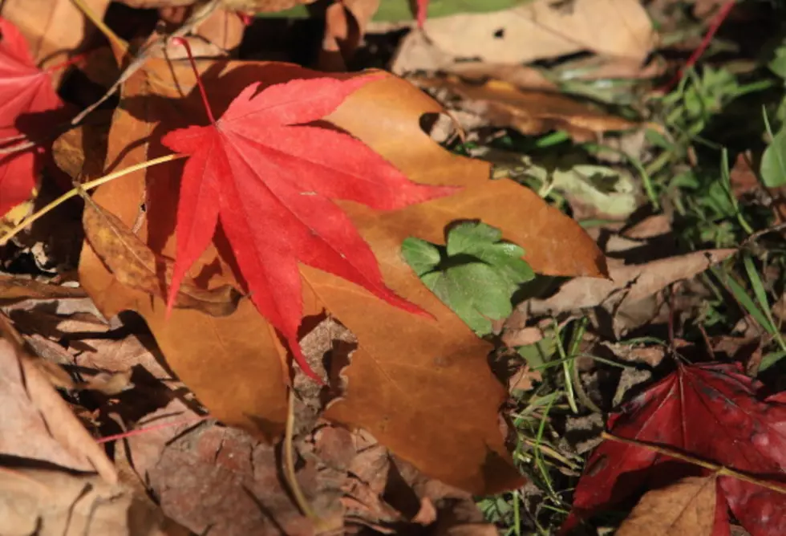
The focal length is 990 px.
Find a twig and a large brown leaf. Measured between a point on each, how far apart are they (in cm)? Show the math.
Twig: at (291, 465), depth ~ 23.3 cm
Large brown leaf: at (393, 343), depth ~ 24.0 cm
Difference across the image ~ 3.7 cm
Depth difference = 24.0 - 23.3 = 0.7 cm
Straight-line distance = sqrt(difference across the image**2 + depth difference**2) = sqrt(3.7**2 + 0.7**2) = 3.8 cm
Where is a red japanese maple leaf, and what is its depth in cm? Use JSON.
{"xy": [285, 196], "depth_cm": 23.4}
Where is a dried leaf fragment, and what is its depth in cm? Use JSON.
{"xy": [148, 265], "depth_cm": 22.8}
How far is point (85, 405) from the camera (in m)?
0.245
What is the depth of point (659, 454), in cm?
25.2
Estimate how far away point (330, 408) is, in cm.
23.7
